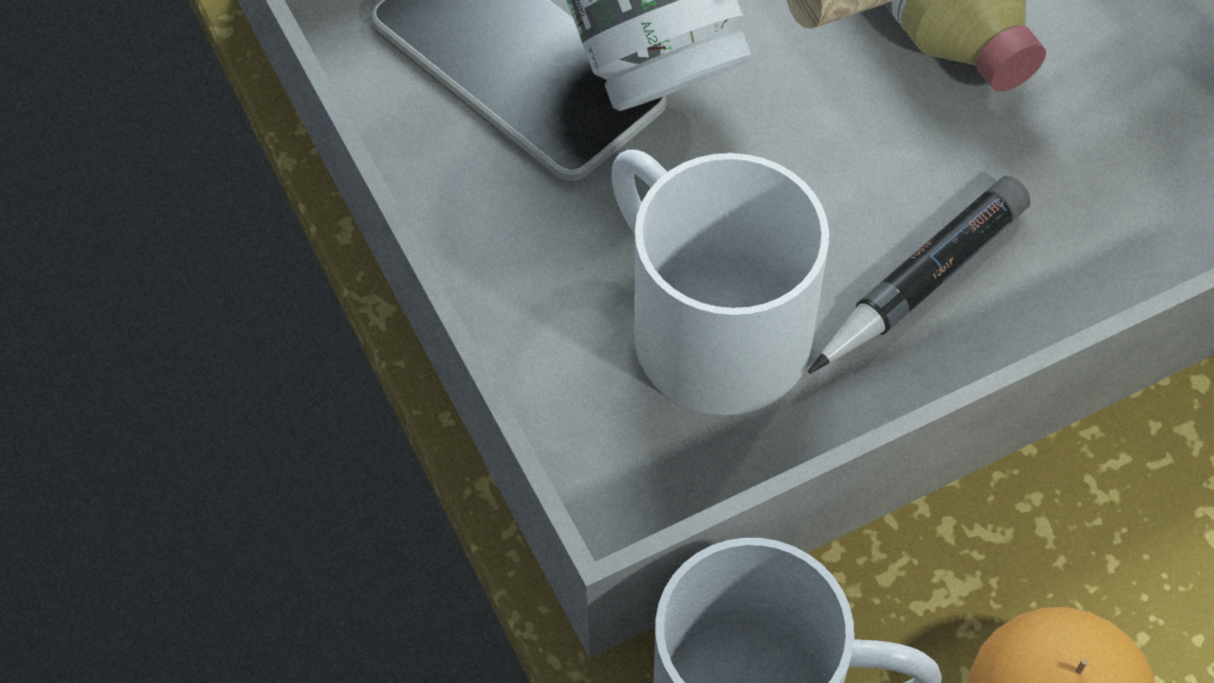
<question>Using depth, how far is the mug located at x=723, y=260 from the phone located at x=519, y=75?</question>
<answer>143 millimeters</answer>
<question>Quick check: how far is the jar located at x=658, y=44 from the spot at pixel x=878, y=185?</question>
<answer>131 millimeters</answer>
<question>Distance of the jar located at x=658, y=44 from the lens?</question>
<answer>836 millimeters</answer>
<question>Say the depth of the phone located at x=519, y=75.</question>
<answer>912 millimeters</answer>
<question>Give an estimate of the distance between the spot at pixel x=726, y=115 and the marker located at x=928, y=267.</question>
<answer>133 millimeters</answer>
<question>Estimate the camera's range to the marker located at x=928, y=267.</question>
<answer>842 millimeters</answer>
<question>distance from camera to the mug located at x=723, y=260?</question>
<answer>859 millimeters</answer>
